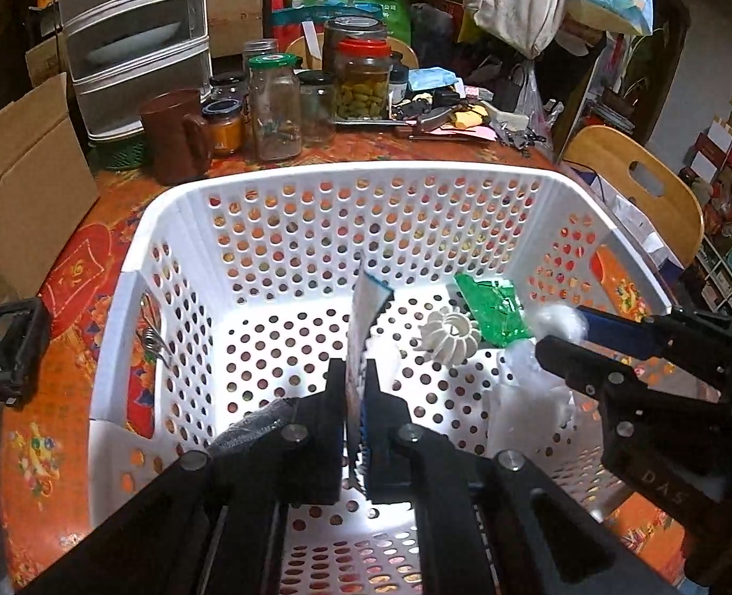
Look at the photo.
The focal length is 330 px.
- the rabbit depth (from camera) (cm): No rabbit in view
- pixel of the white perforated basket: 306,182
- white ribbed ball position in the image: 451,339
